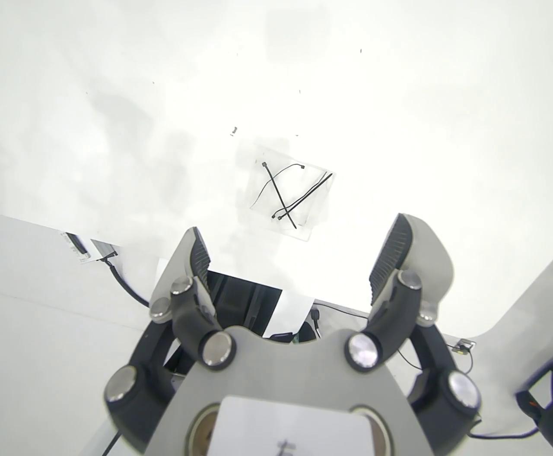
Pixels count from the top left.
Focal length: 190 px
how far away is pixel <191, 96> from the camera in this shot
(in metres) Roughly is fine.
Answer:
0.23 m
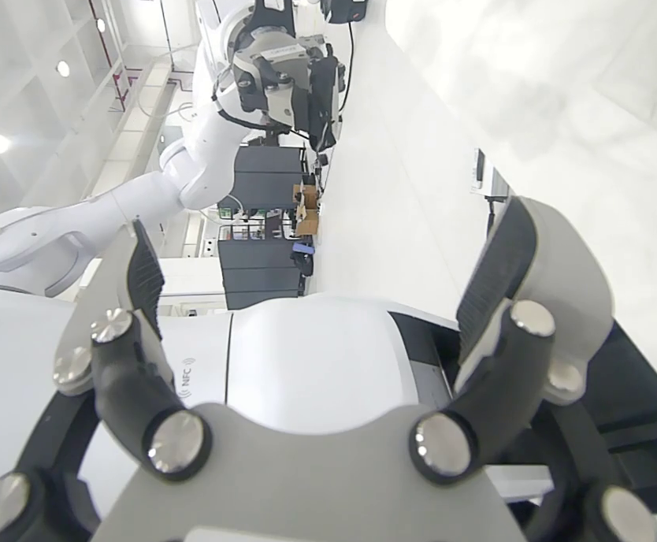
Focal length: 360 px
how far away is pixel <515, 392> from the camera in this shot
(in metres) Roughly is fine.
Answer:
0.07 m
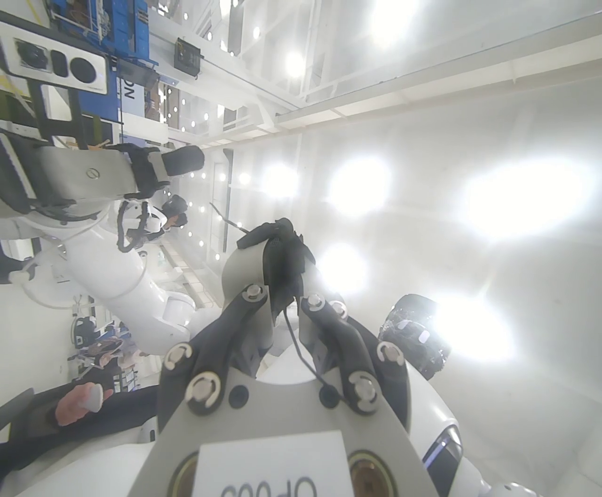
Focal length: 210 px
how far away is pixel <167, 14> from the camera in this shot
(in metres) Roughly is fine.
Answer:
3.95 m
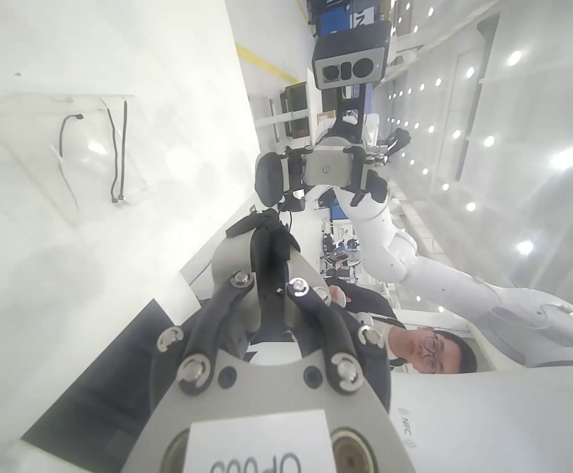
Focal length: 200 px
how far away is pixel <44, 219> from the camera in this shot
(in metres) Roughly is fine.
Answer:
0.17 m
